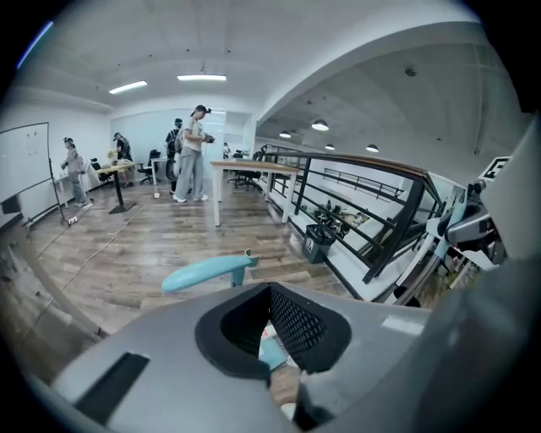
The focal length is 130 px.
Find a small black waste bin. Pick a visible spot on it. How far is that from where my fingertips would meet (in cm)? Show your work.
Where the fingertips would meet: at (278, 276), depth ~ 11.0 cm
Small black waste bin: at (318, 243), depth ~ 104.6 cm
Ahead = object depth - fingertip depth = 104.6 - 11.0 = 93.6 cm
Right of the fingertips ~ 40.7 cm
Down from the fingertips ~ 16.2 cm
Straight-line distance = sqrt(ahead**2 + right**2 + down**2) = sqrt(93.6**2 + 40.7**2 + 16.2**2) = 103.3 cm
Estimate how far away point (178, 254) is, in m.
0.984
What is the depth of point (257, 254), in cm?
117.5
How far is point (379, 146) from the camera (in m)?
4.493
